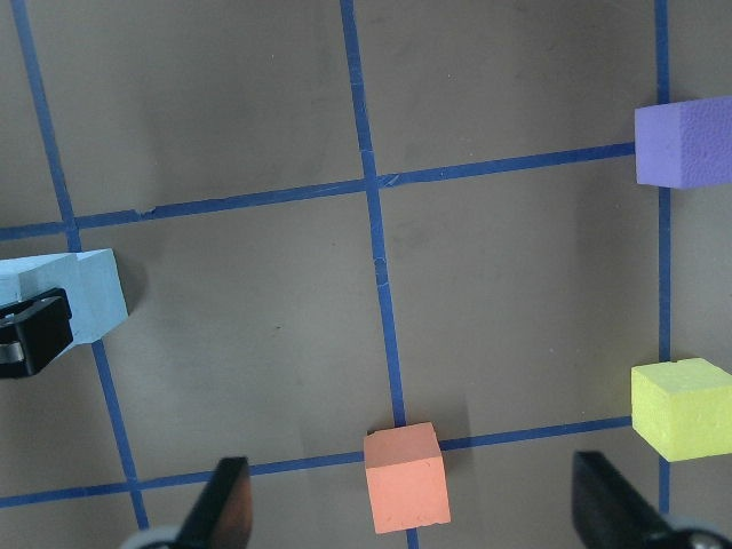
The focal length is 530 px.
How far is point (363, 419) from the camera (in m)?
0.472
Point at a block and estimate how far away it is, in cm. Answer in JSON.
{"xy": [405, 468], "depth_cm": 42.0}
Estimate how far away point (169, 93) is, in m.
0.409
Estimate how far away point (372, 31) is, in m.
0.403
